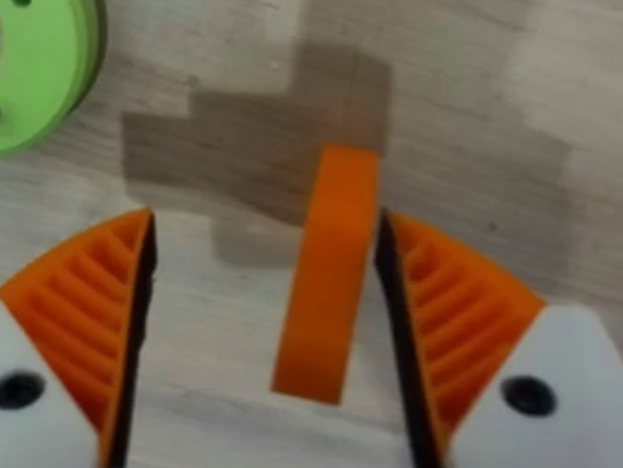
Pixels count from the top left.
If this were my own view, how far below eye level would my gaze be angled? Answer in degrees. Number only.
60

